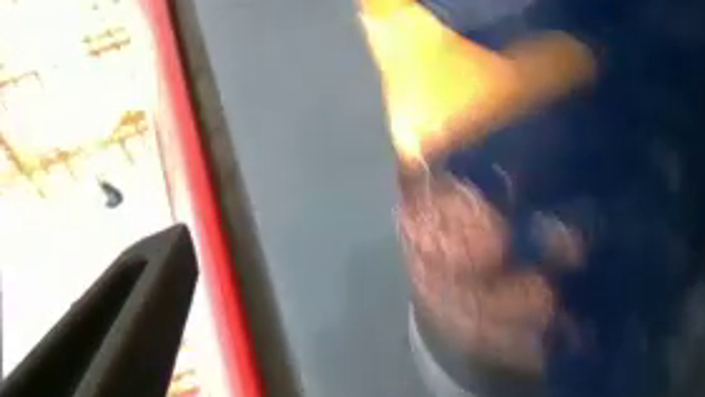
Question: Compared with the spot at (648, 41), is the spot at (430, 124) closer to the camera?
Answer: no

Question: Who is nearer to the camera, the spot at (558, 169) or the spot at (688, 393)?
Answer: the spot at (558, 169)

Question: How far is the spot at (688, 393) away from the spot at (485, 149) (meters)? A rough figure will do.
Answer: 0.09m

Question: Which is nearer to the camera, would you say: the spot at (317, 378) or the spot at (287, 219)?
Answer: the spot at (317, 378)

